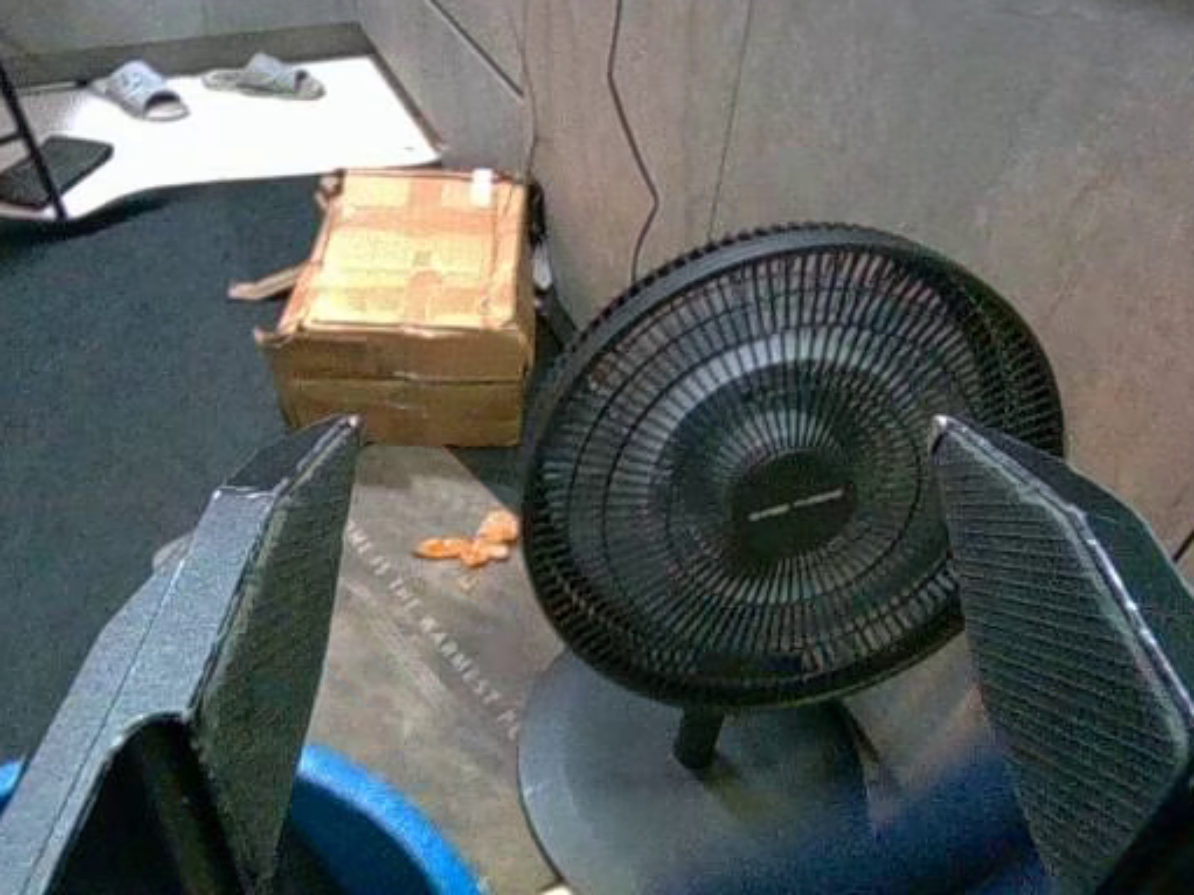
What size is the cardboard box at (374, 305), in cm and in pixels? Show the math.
Physical size ≈ 28.2 cm
Edges: (290, 302), (530, 311)
Size in the image = sqrt((530 - 290)^2 + (311 - 302)^2) = 240 px
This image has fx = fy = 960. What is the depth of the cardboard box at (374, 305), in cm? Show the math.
Distance from the camera = focal length * physical size / size in the image = 960 * 28.2 / 240 = 112.8 cm
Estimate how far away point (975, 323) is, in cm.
52.2
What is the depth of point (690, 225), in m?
0.955
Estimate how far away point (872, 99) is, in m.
0.673
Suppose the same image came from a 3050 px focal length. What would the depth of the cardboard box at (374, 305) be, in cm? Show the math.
Distance from the camera = focal length * physical size / size in the image = 3050 * 28.2 / 240 = 358.4 cm
